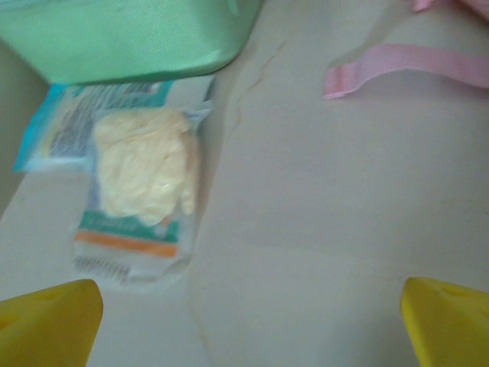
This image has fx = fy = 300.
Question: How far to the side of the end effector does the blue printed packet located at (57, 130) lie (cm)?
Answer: The TCP must translate sideways to align with the blue printed packet located at (57, 130), by 16 centimeters to the left.

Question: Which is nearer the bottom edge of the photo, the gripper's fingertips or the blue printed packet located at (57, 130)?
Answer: The gripper's fingertips are nearer the bottom of the photo than the blue printed packet located at (57, 130).

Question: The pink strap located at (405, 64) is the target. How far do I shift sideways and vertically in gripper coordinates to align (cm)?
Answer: The in-plane displacement from the gripper axis to the pink strap located at (405, 64) amounts to 9 centimeters to the right and 6 centimeters up.

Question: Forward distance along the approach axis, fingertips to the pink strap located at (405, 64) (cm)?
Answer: The forward distance from the fingertips along the tool axis to the pink strap located at (405, 64) is 12 centimeters.

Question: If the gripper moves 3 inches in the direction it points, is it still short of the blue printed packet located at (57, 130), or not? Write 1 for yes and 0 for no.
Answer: 1

